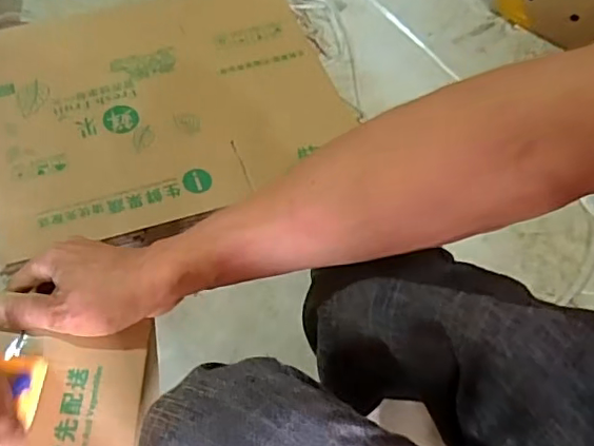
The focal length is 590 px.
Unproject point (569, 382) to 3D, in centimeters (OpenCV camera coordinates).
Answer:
(16.3, 10.0, 40.1)

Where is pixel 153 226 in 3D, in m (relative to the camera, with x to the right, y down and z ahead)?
(-0.196, 0.005, 0.764)

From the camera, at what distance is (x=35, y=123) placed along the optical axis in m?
0.808

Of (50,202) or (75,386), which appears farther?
(50,202)

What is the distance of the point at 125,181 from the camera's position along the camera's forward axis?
2.565ft

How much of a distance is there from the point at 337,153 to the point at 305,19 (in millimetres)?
815

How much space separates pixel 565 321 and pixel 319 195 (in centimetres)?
17.6

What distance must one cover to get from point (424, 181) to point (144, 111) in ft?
1.953

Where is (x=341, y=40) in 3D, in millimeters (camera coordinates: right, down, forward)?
(72, -334, 1121)

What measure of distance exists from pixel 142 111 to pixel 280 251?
0.547 meters

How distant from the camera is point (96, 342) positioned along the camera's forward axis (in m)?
0.415

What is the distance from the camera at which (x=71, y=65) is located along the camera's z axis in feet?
2.769

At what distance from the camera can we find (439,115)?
1.140 ft

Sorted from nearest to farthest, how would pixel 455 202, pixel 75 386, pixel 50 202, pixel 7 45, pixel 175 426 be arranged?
pixel 175 426 < pixel 455 202 < pixel 75 386 < pixel 50 202 < pixel 7 45

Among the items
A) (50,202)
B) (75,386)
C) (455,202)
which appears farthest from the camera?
(50,202)

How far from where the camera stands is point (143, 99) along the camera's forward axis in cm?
85.9

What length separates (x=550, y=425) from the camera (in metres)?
0.403

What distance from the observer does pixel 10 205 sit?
73.6 cm

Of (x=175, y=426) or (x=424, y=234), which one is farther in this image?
(x=424, y=234)

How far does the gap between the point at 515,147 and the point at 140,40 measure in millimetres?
710

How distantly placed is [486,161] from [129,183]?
1.820ft

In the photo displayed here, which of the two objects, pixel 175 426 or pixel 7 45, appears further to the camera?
pixel 7 45

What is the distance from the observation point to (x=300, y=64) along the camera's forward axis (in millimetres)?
954
